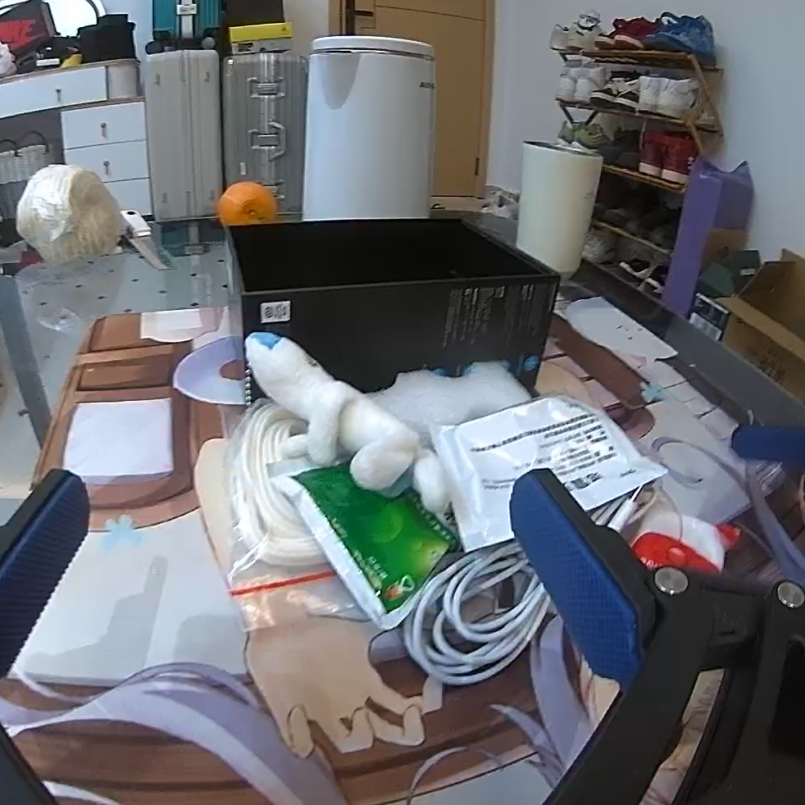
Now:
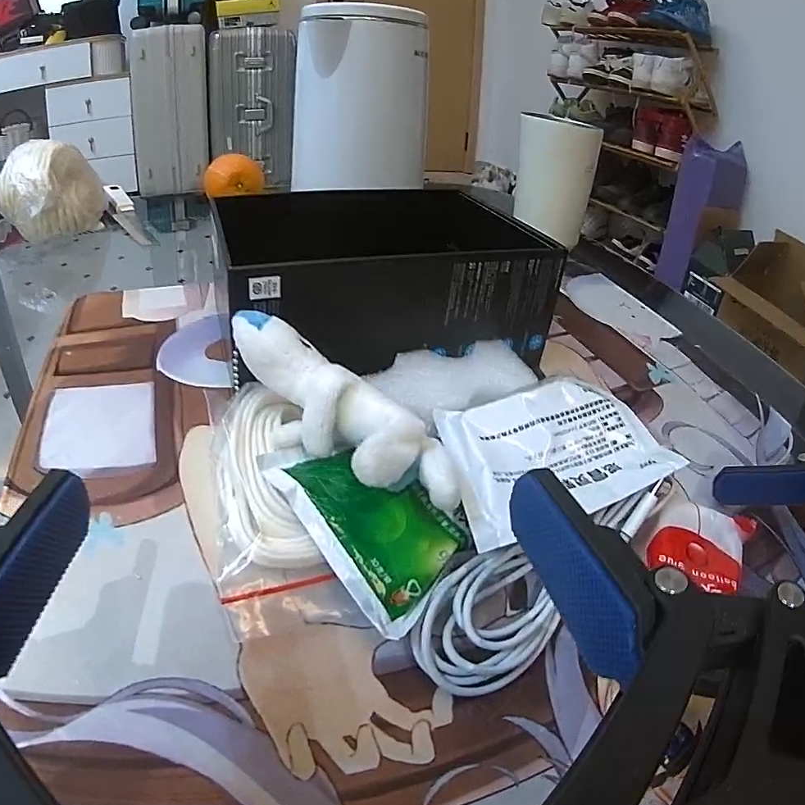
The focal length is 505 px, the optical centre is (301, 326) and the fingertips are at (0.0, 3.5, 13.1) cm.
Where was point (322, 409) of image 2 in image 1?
[326, 422]
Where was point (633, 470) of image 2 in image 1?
[613, 479]
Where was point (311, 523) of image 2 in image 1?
[315, 525]
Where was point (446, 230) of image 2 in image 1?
[448, 258]
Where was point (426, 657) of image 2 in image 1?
[418, 647]
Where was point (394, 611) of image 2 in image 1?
[389, 604]
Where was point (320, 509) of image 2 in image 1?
[323, 512]
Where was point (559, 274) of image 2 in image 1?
[552, 298]
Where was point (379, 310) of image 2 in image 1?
[383, 332]
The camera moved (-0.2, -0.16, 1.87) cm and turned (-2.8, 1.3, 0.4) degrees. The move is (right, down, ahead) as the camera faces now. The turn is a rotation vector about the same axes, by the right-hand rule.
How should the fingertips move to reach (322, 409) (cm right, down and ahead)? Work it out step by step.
Match in image 1: (326, 422)
Lens distortion: too large to triangulate
Depth ≈ 16.7 cm
Right of the camera = (x − centre x) × depth ÷ focal length = (322 − 301) × 16.7 ÷ 505 = 0.7 cm
Down from the camera = (y − centre y) × depth ÷ focal length = (409 − 326) × 16.7 ÷ 505 = 2.7 cm
Offset = (right, down, depth) − fingertips = (0.7, 2.7, 16.7) − (0.0, 3.5, 13.1) = (0.7, -0.8, 3.6) cm
If I closed now, would that point be between the fingertips? no
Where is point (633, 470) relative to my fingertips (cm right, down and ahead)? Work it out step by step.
Match in image 1: (613, 479)
Lens distortion: too large to triangulate
Depth ≈ 14.2 cm
Right of the camera ≈ 11.5 cm
Down from the camera ≈ 5.0 cm
Offset = (right, down, depth) − fingertips = (11.5, 5.0, 14.2) − (0.0, 3.5, 13.1) = (11.5, 1.5, 1.1) cm
If I closed now, would that point be between the fingertips? no
